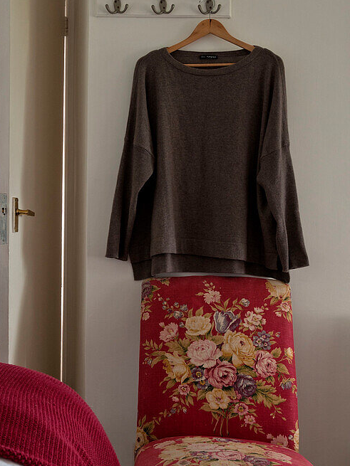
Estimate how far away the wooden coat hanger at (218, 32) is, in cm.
201.8
